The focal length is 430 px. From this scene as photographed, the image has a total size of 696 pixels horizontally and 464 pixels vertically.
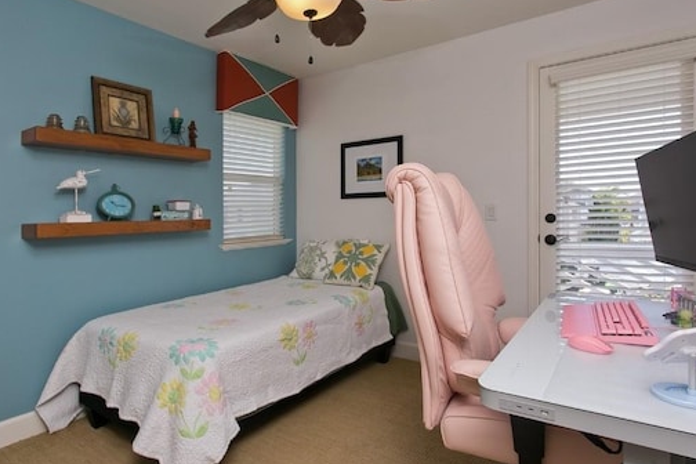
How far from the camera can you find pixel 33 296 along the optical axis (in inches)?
85.5

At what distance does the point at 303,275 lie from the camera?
3.51 meters

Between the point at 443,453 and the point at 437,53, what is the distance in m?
2.62

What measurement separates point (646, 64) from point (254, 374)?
8.98ft

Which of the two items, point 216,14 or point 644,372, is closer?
point 644,372

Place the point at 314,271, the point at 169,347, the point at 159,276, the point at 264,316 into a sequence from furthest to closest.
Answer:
the point at 314,271, the point at 159,276, the point at 264,316, the point at 169,347

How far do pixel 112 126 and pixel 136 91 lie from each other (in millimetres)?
302

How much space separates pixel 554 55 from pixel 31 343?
348 cm

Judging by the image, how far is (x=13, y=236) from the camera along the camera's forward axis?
208 centimetres

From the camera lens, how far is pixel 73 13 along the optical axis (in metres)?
2.29

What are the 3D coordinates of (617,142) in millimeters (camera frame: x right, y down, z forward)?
(1577, -530, 2607)

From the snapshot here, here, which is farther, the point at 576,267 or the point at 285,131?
the point at 285,131

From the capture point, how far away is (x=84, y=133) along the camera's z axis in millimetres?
2212

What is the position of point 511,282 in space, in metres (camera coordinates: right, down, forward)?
(1.09, 0.33, 2.98)

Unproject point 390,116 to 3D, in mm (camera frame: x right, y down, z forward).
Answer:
(331, -932, 3423)

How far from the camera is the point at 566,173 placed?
277 cm

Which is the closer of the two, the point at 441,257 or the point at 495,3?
the point at 441,257

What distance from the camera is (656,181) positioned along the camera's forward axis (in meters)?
1.43

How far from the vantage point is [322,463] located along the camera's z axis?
202cm

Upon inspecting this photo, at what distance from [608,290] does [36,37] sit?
352 centimetres

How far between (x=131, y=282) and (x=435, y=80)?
2558mm

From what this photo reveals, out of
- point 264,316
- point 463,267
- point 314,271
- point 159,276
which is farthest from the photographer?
point 314,271

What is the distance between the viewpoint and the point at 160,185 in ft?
9.20
